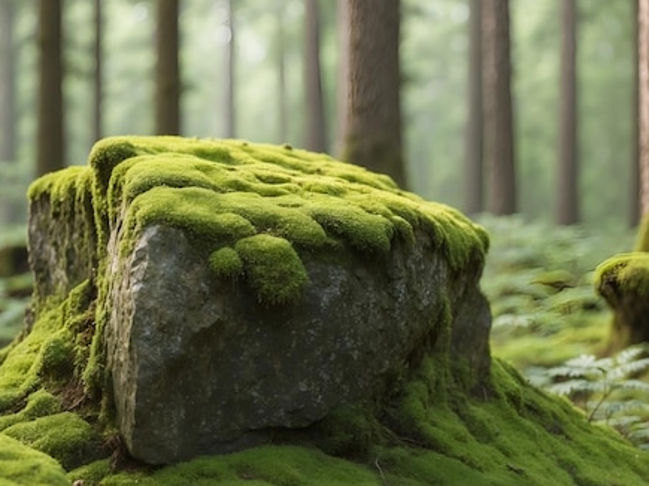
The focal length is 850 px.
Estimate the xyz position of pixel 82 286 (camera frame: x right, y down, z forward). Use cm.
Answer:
(-179, 33, 626)

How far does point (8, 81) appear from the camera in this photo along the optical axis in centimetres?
3535

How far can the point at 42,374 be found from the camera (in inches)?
229

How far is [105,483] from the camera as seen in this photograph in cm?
482

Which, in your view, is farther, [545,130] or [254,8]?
[545,130]

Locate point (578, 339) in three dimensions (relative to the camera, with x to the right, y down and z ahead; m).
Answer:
(3.19, 1.21, 10.91)

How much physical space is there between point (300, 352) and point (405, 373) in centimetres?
112

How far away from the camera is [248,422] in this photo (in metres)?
5.14

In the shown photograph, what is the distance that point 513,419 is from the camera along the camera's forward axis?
682 cm

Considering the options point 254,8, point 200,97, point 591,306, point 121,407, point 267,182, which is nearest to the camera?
point 121,407

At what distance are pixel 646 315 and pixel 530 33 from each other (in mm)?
34748

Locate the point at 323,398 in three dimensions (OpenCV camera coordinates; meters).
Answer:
(-0.01, 0.99, 5.39)

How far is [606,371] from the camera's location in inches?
322

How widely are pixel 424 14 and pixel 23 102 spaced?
79.5ft

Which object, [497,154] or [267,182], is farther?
[497,154]

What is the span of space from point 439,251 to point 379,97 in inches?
240

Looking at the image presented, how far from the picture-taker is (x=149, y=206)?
511 cm

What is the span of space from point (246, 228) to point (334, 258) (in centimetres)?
60

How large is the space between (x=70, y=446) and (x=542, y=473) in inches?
130

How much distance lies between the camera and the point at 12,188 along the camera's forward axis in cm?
2728

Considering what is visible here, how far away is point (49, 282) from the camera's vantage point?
7.07m

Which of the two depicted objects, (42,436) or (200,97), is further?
(200,97)

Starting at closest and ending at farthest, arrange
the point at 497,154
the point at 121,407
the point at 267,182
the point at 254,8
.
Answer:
the point at 121,407 < the point at 267,182 < the point at 497,154 < the point at 254,8
